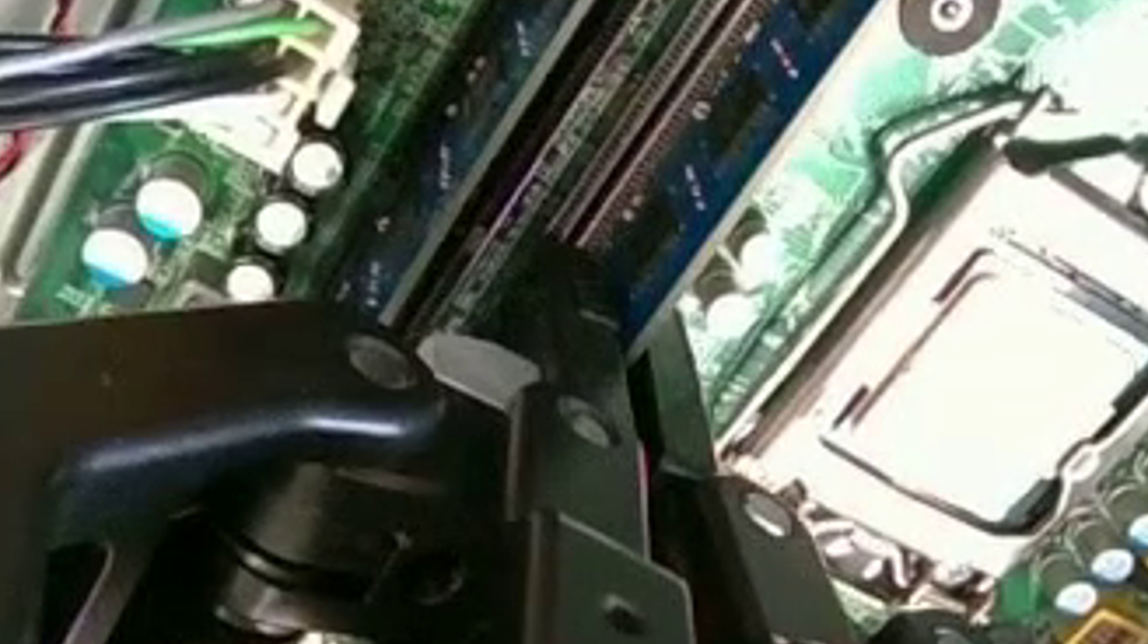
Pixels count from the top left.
depth reading for the processor socket (cm) = 18.1
the processor socket width, estimated (cm) = 5.5
